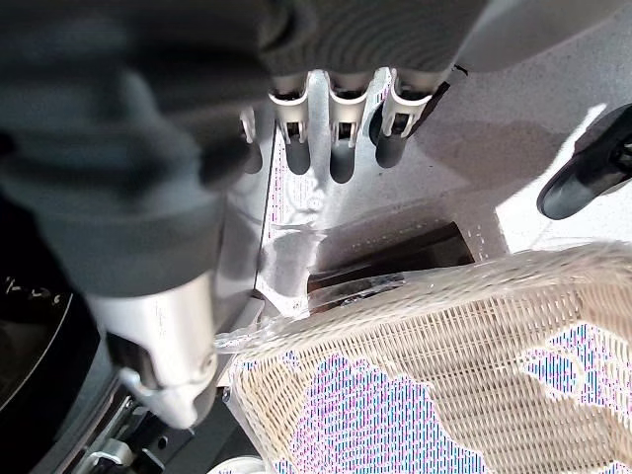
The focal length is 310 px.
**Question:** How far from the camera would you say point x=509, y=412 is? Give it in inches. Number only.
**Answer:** 13

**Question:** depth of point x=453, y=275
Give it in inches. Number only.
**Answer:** 10

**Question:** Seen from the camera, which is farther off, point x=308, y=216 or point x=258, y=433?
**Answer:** point x=308, y=216

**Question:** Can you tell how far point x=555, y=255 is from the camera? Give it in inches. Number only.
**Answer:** 9

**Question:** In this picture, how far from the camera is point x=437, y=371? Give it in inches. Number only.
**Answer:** 13

